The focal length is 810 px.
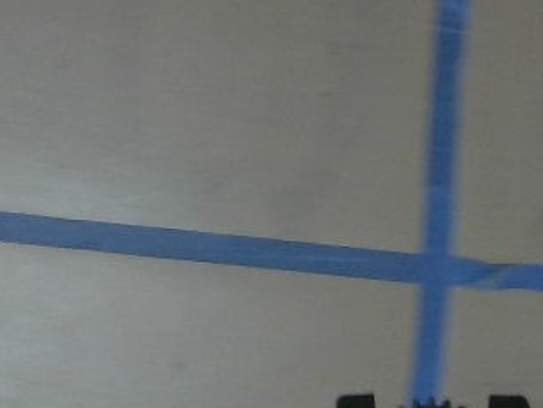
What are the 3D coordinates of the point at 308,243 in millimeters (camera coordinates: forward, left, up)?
(264, -12, -13)

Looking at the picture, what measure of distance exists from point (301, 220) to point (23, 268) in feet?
0.302

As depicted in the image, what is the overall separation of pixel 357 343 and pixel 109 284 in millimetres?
83

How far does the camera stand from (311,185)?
260mm

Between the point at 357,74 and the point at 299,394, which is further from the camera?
the point at 299,394

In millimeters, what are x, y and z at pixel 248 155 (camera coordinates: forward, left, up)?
(261, 7, 15)

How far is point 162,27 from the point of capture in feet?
0.846

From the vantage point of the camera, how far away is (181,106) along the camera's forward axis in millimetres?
262

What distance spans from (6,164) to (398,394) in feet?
0.482

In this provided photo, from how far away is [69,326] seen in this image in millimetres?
280

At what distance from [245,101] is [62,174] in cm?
6.4

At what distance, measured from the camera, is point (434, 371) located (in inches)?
10.43

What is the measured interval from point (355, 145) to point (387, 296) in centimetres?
5.0

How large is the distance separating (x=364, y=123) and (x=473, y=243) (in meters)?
0.052

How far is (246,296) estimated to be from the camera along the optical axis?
0.270 meters

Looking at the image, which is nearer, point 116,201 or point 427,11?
point 427,11

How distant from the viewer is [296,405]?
274mm

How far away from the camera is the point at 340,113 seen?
0.254m

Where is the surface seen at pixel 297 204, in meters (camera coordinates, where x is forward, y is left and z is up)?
(0.262, -0.009, 0.000)

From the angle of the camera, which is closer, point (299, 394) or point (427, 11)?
point (427, 11)

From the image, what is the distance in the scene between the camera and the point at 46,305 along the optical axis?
28.0 cm
